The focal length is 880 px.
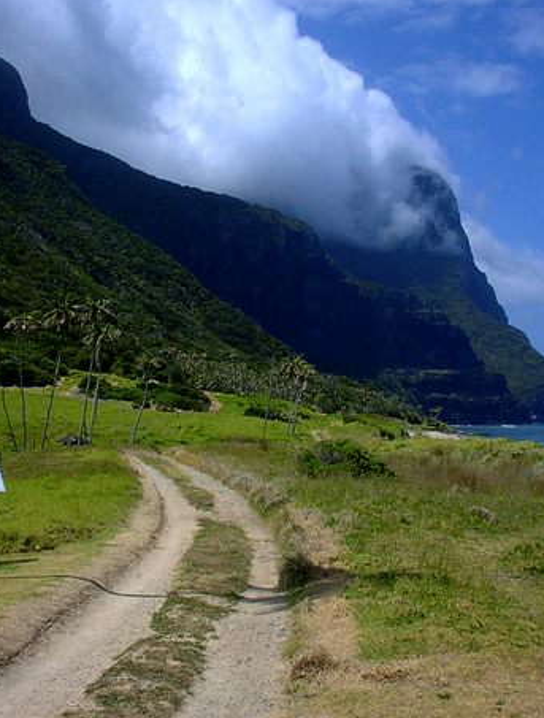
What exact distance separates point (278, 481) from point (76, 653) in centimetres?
2268

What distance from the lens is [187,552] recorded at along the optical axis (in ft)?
74.0

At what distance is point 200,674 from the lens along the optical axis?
12.7 meters

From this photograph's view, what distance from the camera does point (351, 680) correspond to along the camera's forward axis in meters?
11.7

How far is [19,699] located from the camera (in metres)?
11.0

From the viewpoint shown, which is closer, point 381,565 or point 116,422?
point 381,565

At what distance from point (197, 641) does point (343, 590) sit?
3.58m

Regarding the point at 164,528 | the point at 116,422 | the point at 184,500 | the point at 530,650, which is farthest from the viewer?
the point at 116,422

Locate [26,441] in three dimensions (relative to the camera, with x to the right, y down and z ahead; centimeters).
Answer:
(-1888, 633, 6768)

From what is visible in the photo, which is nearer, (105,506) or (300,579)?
(300,579)

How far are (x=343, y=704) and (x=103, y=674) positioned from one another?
11.5 feet

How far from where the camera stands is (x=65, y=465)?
42316 mm

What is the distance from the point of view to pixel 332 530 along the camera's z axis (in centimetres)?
2372

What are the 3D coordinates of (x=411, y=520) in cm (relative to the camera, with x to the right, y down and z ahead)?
(391, 453, 2475)

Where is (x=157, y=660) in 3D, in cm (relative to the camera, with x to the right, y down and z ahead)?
(-167, 439, 1300)

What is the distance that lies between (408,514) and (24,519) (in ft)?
37.1

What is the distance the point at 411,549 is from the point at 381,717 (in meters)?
10.7

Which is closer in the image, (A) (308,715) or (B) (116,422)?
(A) (308,715)

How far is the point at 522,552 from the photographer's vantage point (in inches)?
811

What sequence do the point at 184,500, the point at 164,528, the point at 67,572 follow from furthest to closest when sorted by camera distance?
the point at 184,500, the point at 164,528, the point at 67,572

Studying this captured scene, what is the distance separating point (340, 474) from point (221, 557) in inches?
609

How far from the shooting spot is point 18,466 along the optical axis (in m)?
46.0

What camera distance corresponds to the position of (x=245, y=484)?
3776 centimetres
